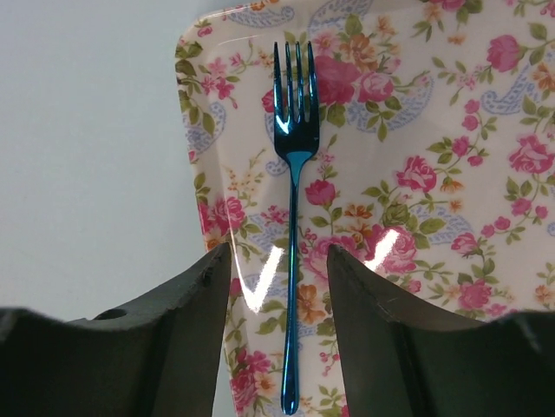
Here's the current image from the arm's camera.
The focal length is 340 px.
For someone facing the lens head-on, which arm, right or left, could reach the floral tray near [451, 131] without crossing their body? Answer in JSON. -> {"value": "left"}
Poking the floral tray near [451, 131] so it moves away from the image's vertical centre line: left or right side? Answer in JSON. -> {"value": "left"}
